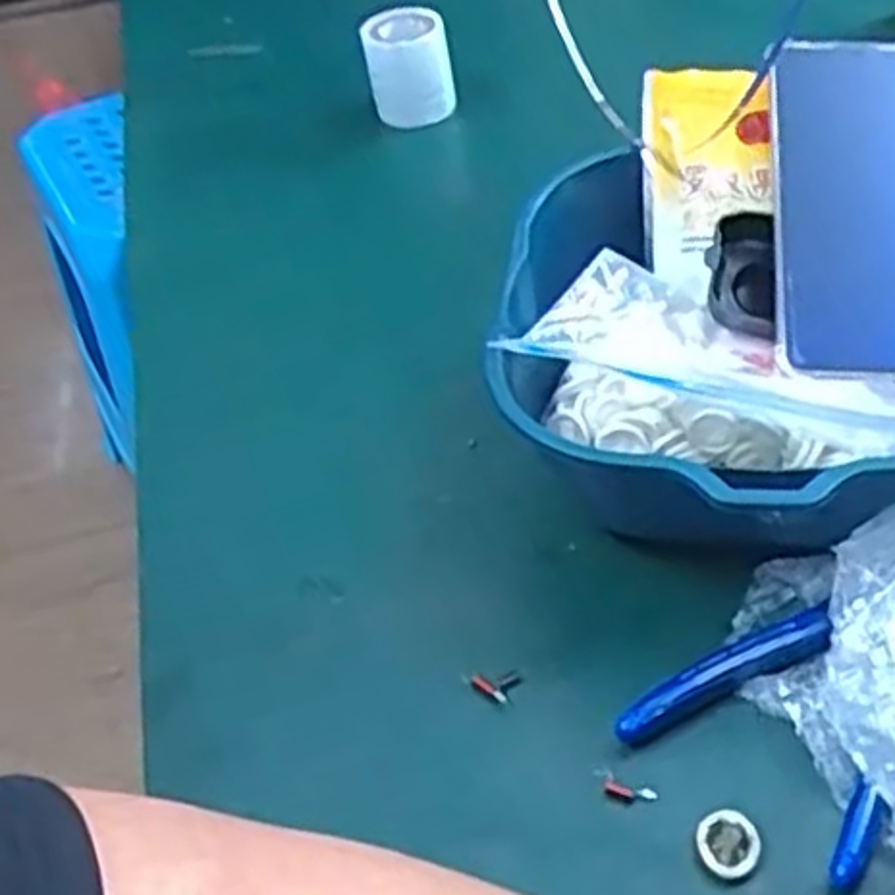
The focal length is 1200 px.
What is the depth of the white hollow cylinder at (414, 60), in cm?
71.5
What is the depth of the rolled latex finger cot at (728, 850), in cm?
37.0
